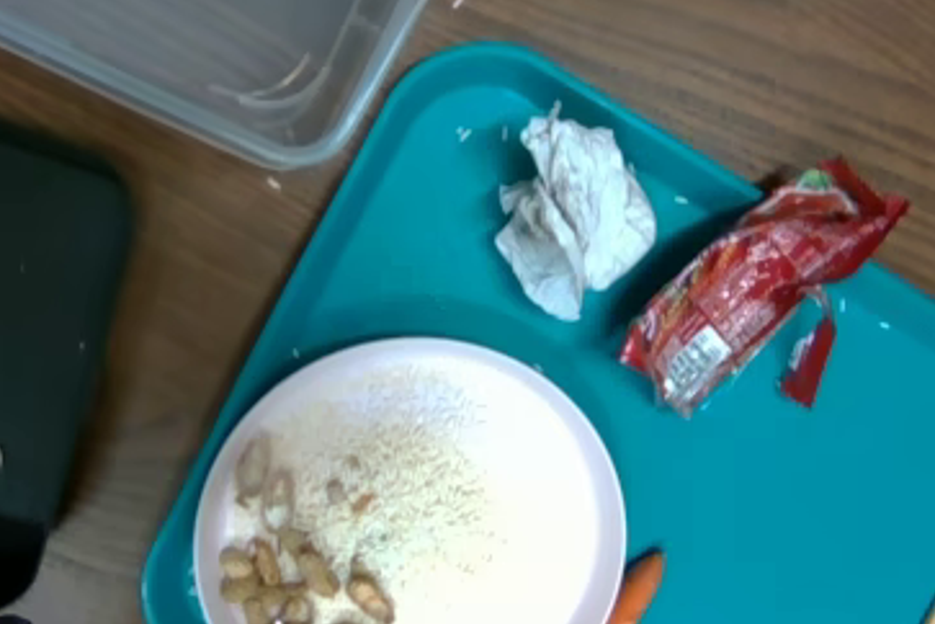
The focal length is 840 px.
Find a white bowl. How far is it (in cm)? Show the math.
Position in the image: (552, 434)
Opposite edges: (197, 542), (624, 542)
Size in pixels = 624 - 197 = 427 px
Physical size: about 18.6 cm
Depth = focal length * physical size / size in pixels = 840 * 18.6 / 427 = 36.6 cm
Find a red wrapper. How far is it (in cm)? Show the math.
Position in the image: (810, 235)
Opposite edges: (689, 415), (849, 168)
Size in pixels = sqrt((849 - 689)^2 + (415 - 168)^2) = 294 px
Physical size: about 12.2 cm
Depth = focal length * physical size / size in pixels = 840 * 12.2 / 294 = 34.9 cm
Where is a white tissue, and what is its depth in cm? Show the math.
Position in the image: (580, 233)
Opposite edges: (508, 261), (622, 157)
Size in pixels = sqrt((622 - 508)^2 + (261 - 157)^2) = 154 px
Physical size: about 6.1 cm
Depth = focal length * physical size / size in pixels = 840 * 6.1 / 154 = 33.3 cm
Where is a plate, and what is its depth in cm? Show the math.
Position in the image: (413, 382)
Opposite edges: (194, 542), (624, 542)
Size in pixels = 624 - 194 = 430 px
Physical size: about 18.6 cm
Depth = focal length * physical size / size in pixels = 840 * 18.6 / 430 = 36.3 cm
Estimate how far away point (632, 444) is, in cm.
38.4
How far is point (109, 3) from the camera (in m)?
0.326
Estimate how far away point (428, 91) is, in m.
0.341
